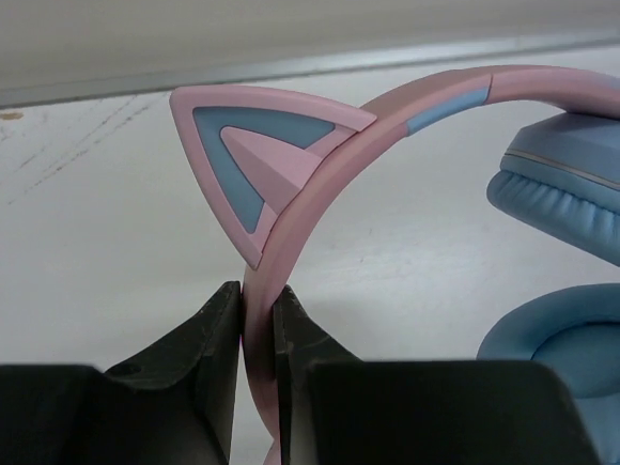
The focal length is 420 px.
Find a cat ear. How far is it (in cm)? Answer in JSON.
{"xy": [254, 141], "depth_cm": 10.9}
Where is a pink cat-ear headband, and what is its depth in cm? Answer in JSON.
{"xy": [274, 154], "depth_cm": 11.0}
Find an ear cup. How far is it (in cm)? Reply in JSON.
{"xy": [557, 182], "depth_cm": 12.2}
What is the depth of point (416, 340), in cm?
43.5
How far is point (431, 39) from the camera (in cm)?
50.7
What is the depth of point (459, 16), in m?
0.490
